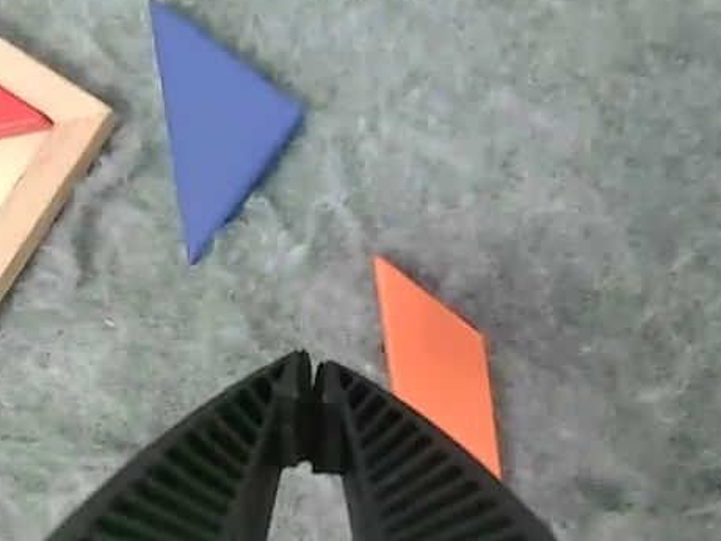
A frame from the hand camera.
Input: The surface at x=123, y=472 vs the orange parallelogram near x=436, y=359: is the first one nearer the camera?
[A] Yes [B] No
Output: A
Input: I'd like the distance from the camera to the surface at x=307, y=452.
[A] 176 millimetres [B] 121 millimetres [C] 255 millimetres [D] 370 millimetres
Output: B
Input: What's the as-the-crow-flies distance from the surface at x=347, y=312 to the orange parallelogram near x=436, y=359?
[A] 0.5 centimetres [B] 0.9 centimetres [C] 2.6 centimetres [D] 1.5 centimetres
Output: C
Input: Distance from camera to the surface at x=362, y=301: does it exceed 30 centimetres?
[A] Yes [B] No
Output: B
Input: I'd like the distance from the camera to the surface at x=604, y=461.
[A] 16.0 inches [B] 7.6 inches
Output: B
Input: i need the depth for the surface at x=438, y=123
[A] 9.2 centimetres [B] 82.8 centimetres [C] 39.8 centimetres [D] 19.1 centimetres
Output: D
